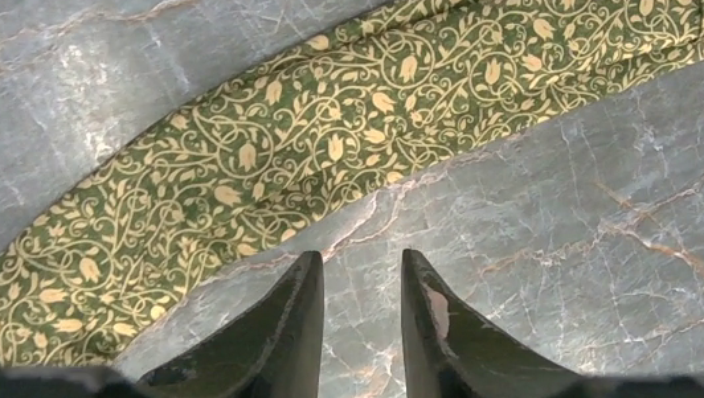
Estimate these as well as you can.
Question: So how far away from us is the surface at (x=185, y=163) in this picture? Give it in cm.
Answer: The surface at (x=185, y=163) has a depth from the camera of 17.4 cm.

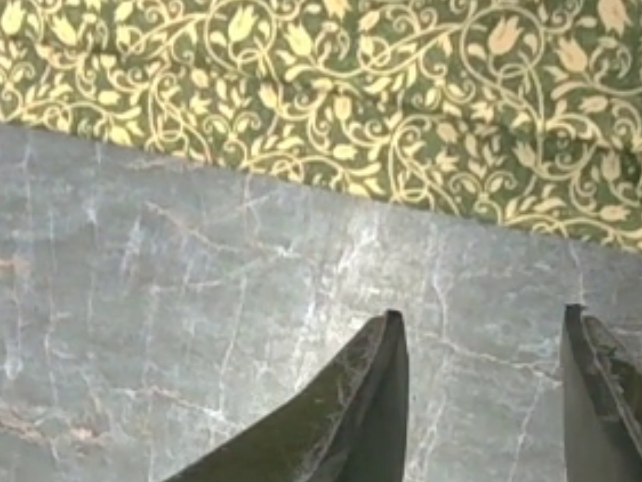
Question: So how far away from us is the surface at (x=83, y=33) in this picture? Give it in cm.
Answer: The surface at (x=83, y=33) has a depth from the camera of 23.6 cm.

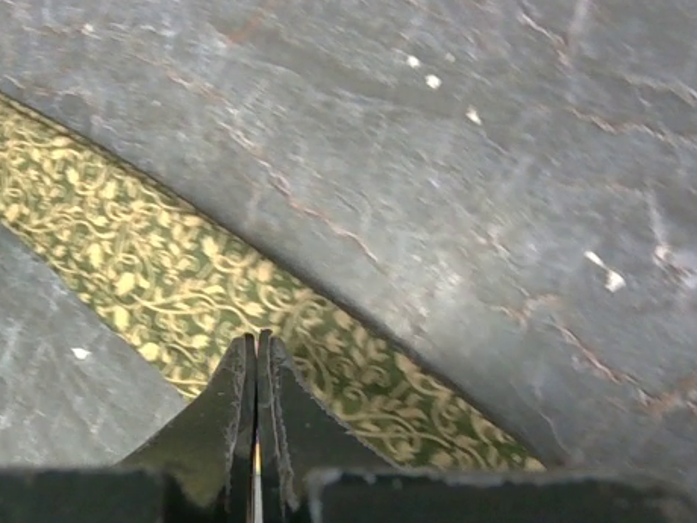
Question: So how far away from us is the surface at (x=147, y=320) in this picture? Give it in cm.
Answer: The surface at (x=147, y=320) has a depth from the camera of 17.8 cm.

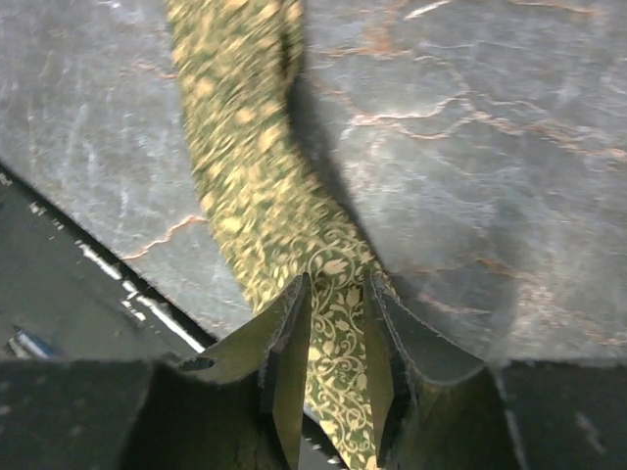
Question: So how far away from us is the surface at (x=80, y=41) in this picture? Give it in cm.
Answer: The surface at (x=80, y=41) has a depth from the camera of 19.9 cm.

